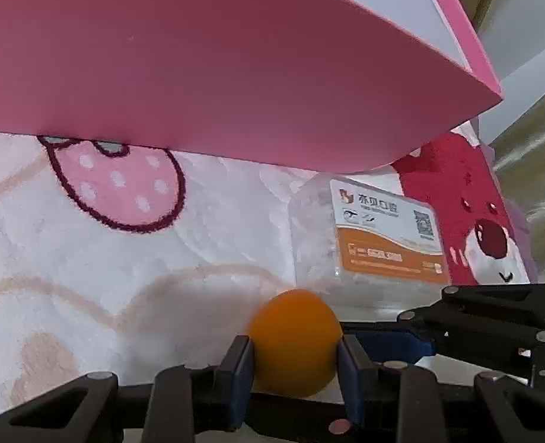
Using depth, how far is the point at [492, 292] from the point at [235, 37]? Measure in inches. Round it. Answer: 6 in
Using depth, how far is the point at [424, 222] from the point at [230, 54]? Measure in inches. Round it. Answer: 6 in
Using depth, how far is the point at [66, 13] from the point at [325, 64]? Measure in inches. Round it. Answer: 4 in
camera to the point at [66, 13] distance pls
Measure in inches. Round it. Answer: 4 in
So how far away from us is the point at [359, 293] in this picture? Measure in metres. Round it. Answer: 0.21 m
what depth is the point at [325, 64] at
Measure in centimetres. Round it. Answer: 16 cm
